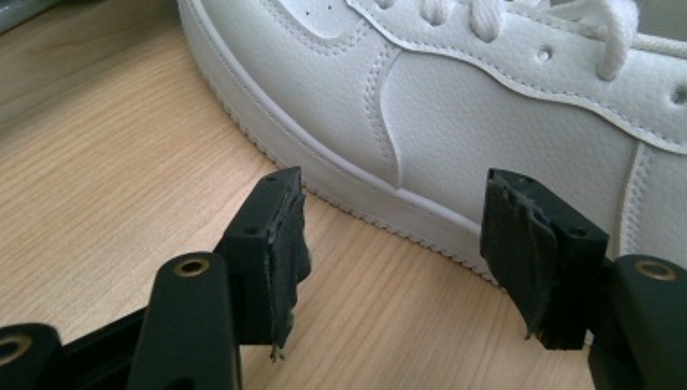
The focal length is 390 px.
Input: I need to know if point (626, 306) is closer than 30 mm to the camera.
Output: No
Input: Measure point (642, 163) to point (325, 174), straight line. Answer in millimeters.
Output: 98
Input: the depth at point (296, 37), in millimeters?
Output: 128
